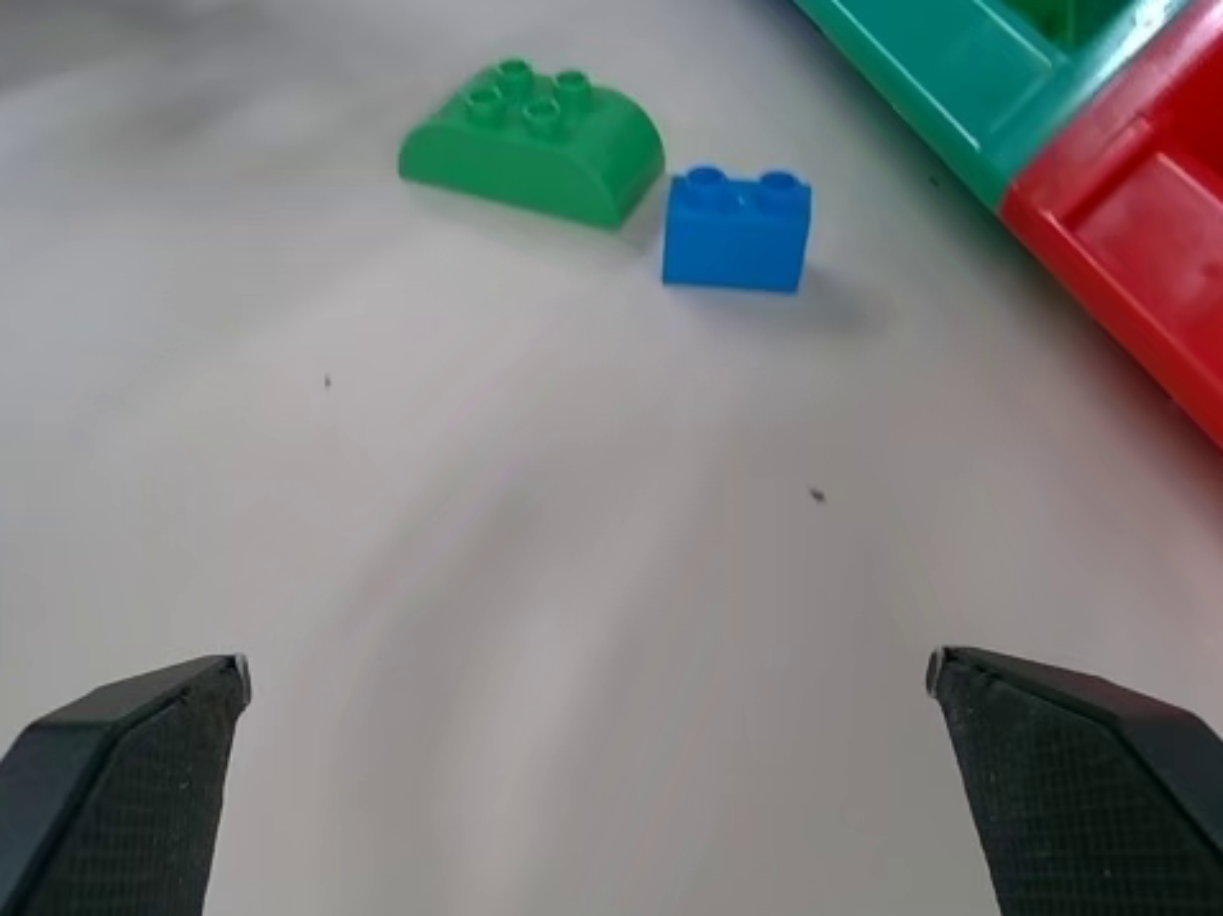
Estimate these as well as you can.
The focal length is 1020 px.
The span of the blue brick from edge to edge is 3.1 centimetres.
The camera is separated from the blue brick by 22.4 centimetres.
